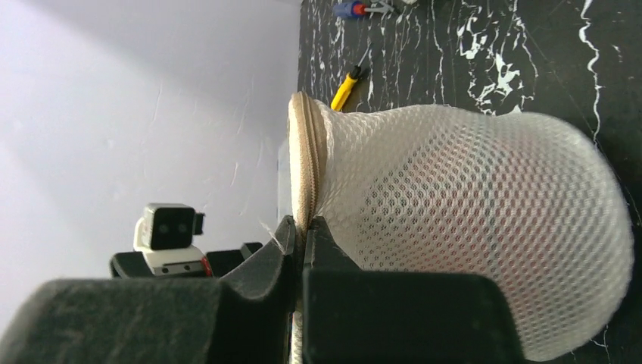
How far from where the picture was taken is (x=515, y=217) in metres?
0.148

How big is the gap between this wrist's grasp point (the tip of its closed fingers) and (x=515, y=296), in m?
0.105

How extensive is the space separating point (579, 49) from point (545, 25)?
0.036 meters

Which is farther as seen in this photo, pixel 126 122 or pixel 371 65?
pixel 126 122

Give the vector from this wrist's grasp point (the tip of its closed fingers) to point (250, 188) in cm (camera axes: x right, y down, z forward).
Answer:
(-16.6, -1.0, 65.0)

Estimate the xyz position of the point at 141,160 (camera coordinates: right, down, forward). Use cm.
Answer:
(-39.6, -5.5, 72.0)

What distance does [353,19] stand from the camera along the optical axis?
0.543 m

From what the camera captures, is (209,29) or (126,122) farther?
(209,29)

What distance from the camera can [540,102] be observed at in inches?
9.19

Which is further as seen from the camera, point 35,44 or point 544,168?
point 35,44

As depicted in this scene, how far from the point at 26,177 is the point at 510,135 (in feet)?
2.729

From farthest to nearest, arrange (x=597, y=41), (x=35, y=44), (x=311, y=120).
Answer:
(x=35, y=44) > (x=597, y=41) > (x=311, y=120)

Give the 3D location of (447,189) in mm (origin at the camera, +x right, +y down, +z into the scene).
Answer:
(56, 2, 147)

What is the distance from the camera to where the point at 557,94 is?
0.732 feet

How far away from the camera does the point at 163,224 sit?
0.299 metres

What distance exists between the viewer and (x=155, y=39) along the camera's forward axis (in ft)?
2.457

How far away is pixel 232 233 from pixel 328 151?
2.239ft

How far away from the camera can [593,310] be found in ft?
0.518

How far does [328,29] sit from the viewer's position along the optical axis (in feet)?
2.167

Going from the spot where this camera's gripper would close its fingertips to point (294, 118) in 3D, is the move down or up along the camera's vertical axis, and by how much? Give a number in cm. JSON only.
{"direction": "up", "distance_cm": 4.7}

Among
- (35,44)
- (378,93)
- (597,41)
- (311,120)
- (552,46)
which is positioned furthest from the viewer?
(35,44)

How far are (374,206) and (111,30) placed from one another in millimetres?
829

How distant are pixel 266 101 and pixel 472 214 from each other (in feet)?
2.465

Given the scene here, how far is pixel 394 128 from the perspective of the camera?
0.506 ft

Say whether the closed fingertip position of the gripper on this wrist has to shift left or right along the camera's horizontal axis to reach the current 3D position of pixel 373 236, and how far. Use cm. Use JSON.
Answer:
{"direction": "right", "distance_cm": 3.1}

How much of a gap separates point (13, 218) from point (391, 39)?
2.502 ft

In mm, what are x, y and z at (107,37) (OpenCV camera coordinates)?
(-470, -324, 713)
